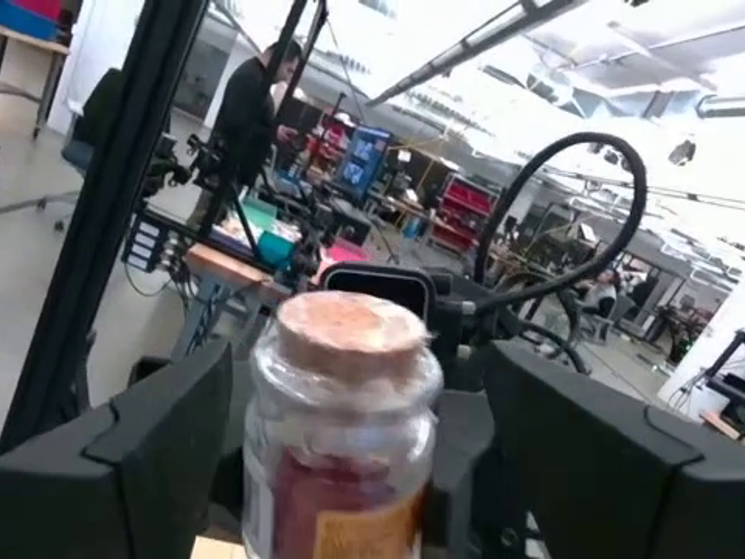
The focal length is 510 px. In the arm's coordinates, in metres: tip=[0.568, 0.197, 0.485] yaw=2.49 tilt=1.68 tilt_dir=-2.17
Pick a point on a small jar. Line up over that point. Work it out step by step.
Small jar: pixel (345, 370)
Going straight down, the gripper lands at: (365, 363)
Error right in the picture ≈ -0.007 m
Error up in the picture ≈ -0.017 m
Picture right, in the arm's axes = (cos(yaw), sin(yaw)) = (cos(2.49), sin(2.49)) = (-0.795, 0.606)
Picture up, in the arm's axes = (-sin(yaw), cos(yaw)) = (-0.606, -0.795)
Move = error right × picture right + error up × picture up = -0.007 × (-0.795, 0.606) + (-0.017) × (-0.606, -0.795) = (0.016, 0.009) m
New position = tip + move = (0.568, 0.197) + (0.016, 0.009) = (0.584, 0.206) m
Distance to move = √(0.016² + 0.009²) = 0.018 m
Lined up already (within 0.02 m)? 0.018 < 0.02, so yes
